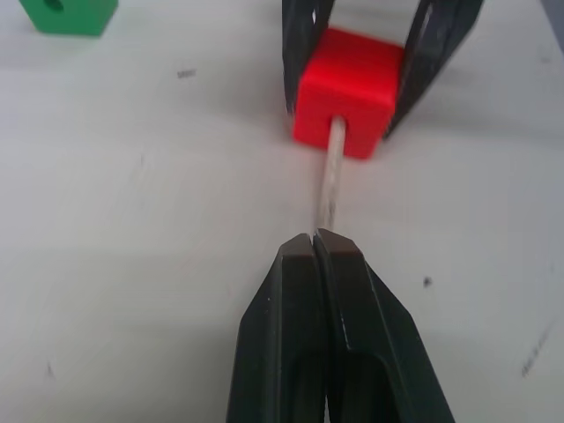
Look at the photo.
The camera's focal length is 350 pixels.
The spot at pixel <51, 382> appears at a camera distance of 86 mm.
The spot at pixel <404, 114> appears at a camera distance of 112 mm.
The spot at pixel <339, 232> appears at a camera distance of 108 mm.
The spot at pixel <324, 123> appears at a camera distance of 116 mm.
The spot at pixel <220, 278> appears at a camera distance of 99 mm.
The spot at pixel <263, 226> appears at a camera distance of 108 mm.
